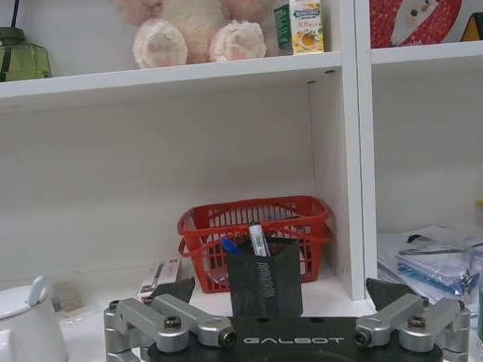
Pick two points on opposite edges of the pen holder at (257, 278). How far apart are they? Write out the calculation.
Physical size: about 9.5 cm
Edge pixels: (229, 280), (300, 276)
Size in pixels = sqrt((300 - 229)^2 + (280 - 276)^2) = 71 px
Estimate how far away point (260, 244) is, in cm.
49.3
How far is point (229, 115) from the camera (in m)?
0.696
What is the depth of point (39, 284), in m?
0.399
